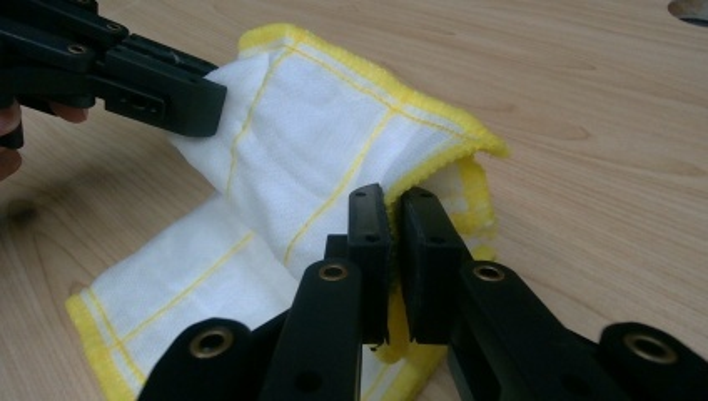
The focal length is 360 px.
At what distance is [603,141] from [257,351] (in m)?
0.20

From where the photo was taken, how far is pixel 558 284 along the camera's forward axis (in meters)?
0.14

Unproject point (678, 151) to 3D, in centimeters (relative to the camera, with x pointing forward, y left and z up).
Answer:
(18.0, -16.2, 2.4)

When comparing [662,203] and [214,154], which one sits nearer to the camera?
[214,154]

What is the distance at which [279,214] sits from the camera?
0.11 metres

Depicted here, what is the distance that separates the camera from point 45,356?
152 millimetres

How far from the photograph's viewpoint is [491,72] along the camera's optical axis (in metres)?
0.24

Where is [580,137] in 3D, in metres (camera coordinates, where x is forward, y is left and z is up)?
(0.193, -0.122, 0.033)

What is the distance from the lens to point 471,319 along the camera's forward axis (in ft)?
0.21

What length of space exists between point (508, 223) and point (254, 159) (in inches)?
4.56

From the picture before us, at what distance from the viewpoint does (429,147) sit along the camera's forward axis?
9.7cm

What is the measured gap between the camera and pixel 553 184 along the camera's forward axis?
0.18 metres

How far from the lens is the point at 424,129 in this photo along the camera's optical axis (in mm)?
103

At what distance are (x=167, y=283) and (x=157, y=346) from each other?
3.1cm

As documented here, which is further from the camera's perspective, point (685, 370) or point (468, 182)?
point (468, 182)

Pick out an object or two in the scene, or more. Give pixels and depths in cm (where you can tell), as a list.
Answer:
- cloth (318, 142): 11.0 cm
- yellow hem (393, 208)

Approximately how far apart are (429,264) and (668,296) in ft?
0.41

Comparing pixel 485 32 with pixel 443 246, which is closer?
pixel 443 246
